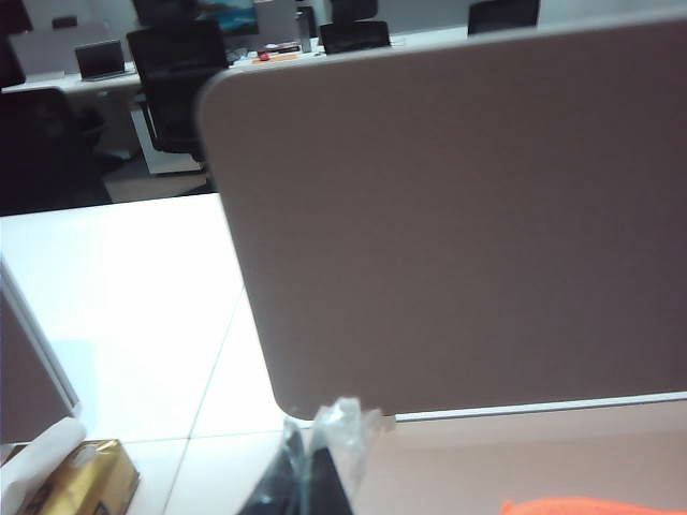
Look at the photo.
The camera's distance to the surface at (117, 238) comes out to 0.97 meters.
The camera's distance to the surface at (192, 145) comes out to 3.05 meters.
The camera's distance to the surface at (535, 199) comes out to 0.36 meters.
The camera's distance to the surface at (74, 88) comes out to 3.05 meters.
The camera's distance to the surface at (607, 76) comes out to 0.32 meters.
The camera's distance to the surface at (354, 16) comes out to 2.61 meters.
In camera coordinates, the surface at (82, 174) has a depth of 1.48 meters.
